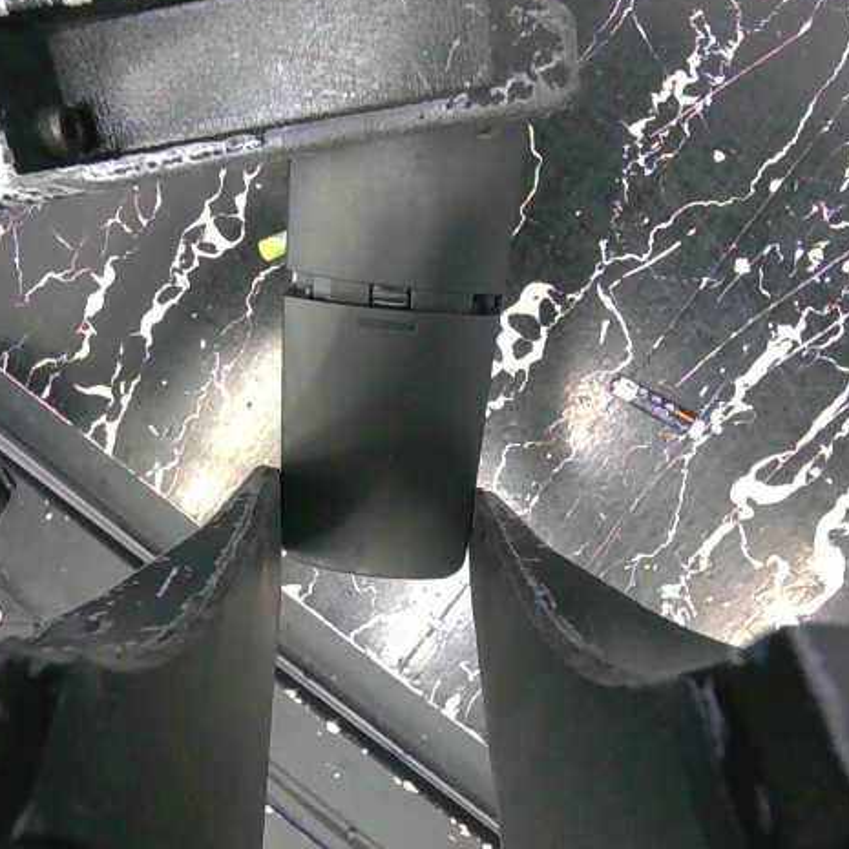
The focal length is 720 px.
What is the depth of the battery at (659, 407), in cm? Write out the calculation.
True size ~ 3.9 cm
Endpoints: (614, 382), (690, 425)
Size in the image = sqrt((690 - 614)**2 + (425 - 382)**2) = 87 px
Distance = focal length * true size / size in the image = 720 * 3.9 / 87 = 32.3 cm
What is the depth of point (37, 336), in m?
0.385
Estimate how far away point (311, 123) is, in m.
0.099
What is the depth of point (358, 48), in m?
0.097
